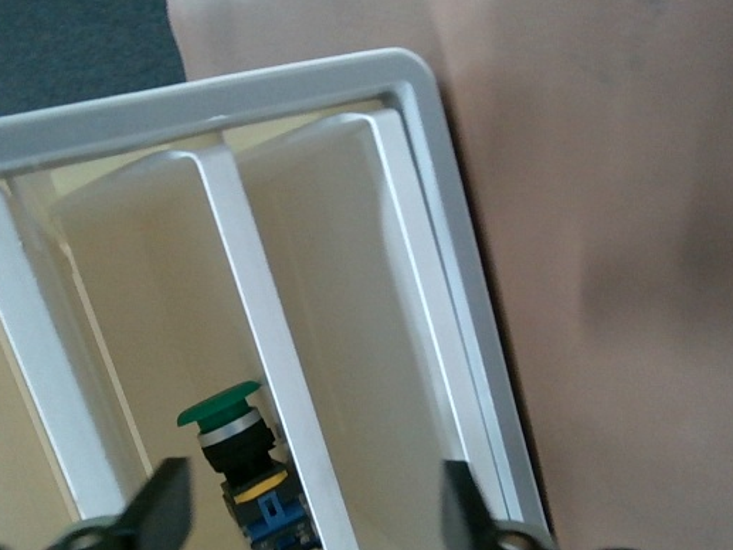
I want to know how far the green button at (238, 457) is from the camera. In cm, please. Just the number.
22.1

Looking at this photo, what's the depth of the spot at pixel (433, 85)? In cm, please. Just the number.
20.4

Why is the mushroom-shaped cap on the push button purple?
It isn't purple; it's green.

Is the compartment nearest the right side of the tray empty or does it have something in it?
It looks empty in the part that's visible.

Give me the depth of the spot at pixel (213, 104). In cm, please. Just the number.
16.5

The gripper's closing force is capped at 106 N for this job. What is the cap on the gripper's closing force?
106 N

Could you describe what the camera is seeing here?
A pale, divided tray sits at an angle on a brownish-pink surface, with a dark patch in the top left corner. A push button with a green cap and a black, yellow and blue body lies in one of its compartments. Two dark gripper fingers reach in from the bottom edge.

